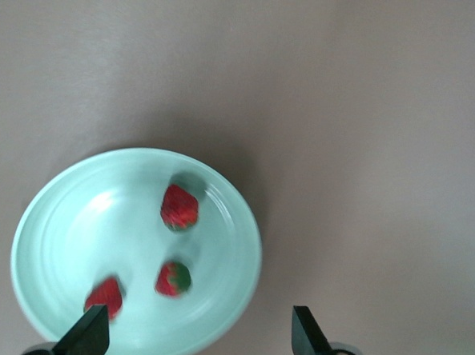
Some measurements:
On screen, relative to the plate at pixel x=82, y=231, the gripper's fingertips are lower.
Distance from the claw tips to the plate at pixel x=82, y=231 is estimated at 143 mm.
